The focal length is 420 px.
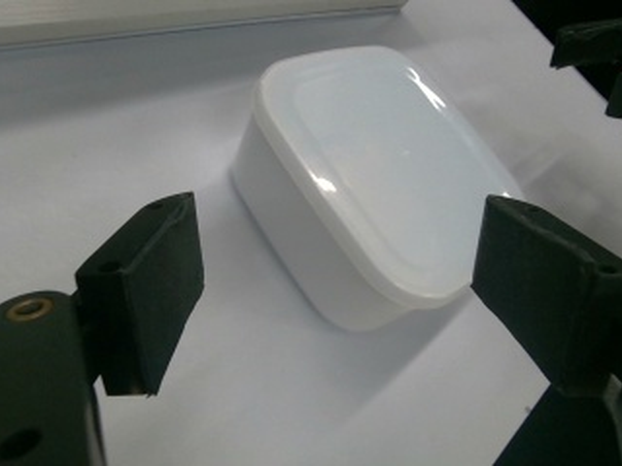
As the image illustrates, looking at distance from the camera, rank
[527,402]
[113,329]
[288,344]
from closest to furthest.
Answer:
[113,329] → [288,344] → [527,402]

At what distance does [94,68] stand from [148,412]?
0.570 feet

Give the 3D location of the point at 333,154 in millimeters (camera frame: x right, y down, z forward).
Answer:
(9, -32, 170)

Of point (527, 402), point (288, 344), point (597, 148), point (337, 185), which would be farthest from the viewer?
point (597, 148)

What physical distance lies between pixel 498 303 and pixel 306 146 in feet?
0.318

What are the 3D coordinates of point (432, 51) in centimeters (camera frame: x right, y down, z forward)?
(11.0, -16.4, 37.9)

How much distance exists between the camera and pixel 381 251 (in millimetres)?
157

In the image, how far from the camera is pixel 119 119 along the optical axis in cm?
21.1

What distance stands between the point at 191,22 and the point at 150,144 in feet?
0.304

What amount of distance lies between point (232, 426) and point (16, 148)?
0.494ft

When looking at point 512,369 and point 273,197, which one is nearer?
point 273,197

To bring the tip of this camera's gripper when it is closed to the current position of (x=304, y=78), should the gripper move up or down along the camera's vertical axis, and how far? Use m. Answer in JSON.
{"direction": "up", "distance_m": 0.063}

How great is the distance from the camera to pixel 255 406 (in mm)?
174

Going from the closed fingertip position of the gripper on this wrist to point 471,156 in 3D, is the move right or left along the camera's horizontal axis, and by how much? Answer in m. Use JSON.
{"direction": "right", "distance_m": 0.076}

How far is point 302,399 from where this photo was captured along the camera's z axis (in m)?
0.183

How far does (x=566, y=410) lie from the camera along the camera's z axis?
0.238m

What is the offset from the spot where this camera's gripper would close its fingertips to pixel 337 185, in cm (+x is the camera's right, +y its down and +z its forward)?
(0.5, -1.4, 5.6)

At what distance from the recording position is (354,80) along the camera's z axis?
0.200 metres

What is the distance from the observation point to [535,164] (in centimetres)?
36.4

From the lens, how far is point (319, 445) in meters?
0.177

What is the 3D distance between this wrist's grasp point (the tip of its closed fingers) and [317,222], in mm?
66

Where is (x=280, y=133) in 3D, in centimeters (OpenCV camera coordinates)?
(-1.2, -3.9, 16.5)

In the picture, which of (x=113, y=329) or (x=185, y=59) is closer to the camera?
(x=113, y=329)

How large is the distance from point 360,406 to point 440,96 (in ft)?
0.538

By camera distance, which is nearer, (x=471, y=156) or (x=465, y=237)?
(x=465, y=237)

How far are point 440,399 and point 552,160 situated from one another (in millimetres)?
271

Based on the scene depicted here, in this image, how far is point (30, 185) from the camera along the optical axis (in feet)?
0.583
